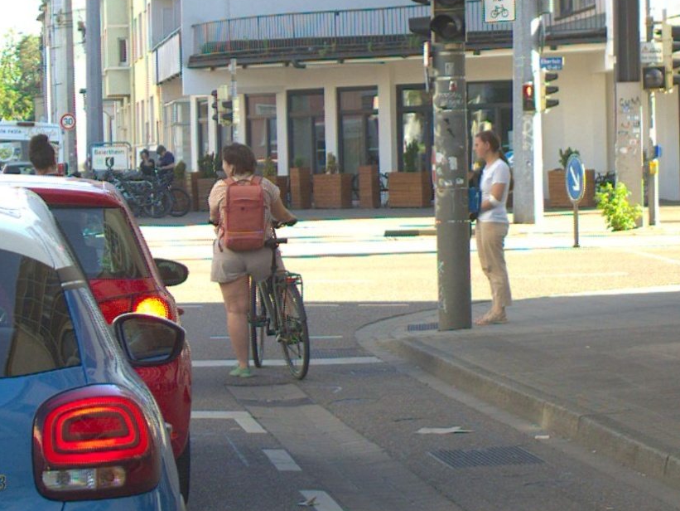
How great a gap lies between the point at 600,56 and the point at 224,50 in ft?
36.5

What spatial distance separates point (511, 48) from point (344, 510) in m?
53.1

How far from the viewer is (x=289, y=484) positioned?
45.0 ft

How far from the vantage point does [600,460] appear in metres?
14.5

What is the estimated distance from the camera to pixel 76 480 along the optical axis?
5716 mm

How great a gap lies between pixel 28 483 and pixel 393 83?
66125mm

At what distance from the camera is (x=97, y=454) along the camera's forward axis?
18.8 ft

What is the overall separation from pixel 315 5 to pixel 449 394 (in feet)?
183

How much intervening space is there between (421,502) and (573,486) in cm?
72

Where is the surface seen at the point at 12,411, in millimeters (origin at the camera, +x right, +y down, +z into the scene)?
(-655, 309, 5662)

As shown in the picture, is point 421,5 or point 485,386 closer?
point 485,386

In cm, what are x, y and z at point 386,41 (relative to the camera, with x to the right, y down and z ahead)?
(122, -555, 7418)

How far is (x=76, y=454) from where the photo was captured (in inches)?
226

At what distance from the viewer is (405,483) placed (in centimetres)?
1393

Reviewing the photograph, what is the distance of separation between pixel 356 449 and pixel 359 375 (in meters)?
4.66

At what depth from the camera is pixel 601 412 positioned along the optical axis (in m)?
15.5

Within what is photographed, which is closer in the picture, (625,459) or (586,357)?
(625,459)

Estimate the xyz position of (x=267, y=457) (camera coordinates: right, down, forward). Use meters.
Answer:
(-0.39, 1.06, 15.06)

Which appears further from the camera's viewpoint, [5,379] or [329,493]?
[329,493]

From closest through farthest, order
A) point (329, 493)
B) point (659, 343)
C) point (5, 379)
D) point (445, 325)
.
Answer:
1. point (5, 379)
2. point (329, 493)
3. point (659, 343)
4. point (445, 325)

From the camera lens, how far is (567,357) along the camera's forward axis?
19258mm

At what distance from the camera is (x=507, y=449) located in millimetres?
15251

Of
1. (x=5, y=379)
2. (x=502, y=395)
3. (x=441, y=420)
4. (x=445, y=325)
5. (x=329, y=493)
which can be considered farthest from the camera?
(x=445, y=325)
